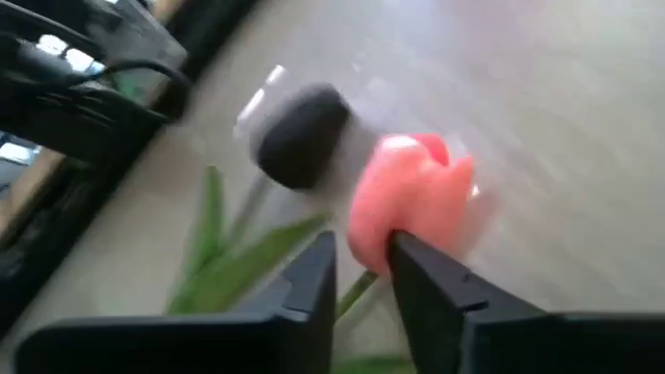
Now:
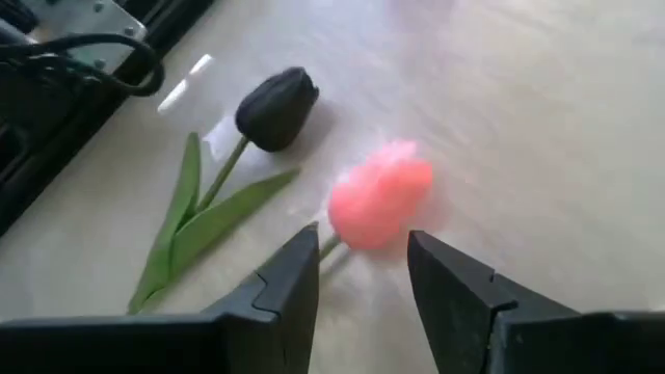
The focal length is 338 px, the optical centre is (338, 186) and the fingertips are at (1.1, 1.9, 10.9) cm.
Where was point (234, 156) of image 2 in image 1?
[256, 196]
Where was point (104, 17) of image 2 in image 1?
[146, 40]
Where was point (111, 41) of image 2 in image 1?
[147, 66]
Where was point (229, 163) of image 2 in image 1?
[250, 205]
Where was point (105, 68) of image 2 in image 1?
[143, 96]
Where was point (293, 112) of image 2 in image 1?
[319, 143]
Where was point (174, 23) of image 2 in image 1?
[210, 38]
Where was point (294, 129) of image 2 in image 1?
[323, 161]
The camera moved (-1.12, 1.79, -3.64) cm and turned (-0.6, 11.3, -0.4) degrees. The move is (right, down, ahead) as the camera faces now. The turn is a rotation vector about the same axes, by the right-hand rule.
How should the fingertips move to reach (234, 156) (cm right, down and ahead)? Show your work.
Same point in image 1: (256, 196)
Lens distortion: small
Corrected for the turn = (256, 196) rotated by (0.6, -11.3, 0.4) degrees = (181, 192)
Parallax in x = 181 - 234 = -53 px
Pixels from centre = 181 - 338 = -157 px
Depth = (focal length × move right - pixels from centre × move ahead) / parallax = (338 × (-1.12) - (-157) × (-3.64)) / (-53) = (-378.56 - 571.48) / (-53) = -950.04 / (-53) = 17.9 cm
Right of the camera = (x - centre x) × depth / focal length = (234 - 338) × 17.9 / 338 = -5.5 cm
Down from the camera = (y - centre y) × depth / focal length = (156 - 186) × 17.9 / 338 = -1.6 cm
From the fingertips = (right, down, depth) - fingertips = (-5.5, -1.6, 17.9) - (1.1, 1.9, 10.9) = (-6.6, -3.5, 7.0) cm
Between the fingers? no
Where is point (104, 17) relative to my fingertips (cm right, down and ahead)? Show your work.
Same point in image 1: (146, 40)
Lens distortion: small
Corrected for the turn = (146, 40) rotated by (0.6, -11.3, 0.4) degrees = (45, 12)
Parallax in x = 45 - 104 = -59 px
Pixels from centre = 45 - 338 = -293 px
Depth = (focal length × move right - pixels from centre × move ahead) / parallax = (338 × (-1.12) - (-293) × (-3.64)) / (-59) = (-378.56 - 1066.52) / (-59) = -1445.08 / (-59) = 24.5 cm
Right of the camera ≈ -17.3 cm
Down from the camera ≈ -12.4 cm
From the fingertips = (right, down, depth) - fingertips = (-17.3, -12.4, 24.5) - (1.1, 1.9, 10.9) = (-18.4, -14.3, 13.6) cm
Between the fingers? no
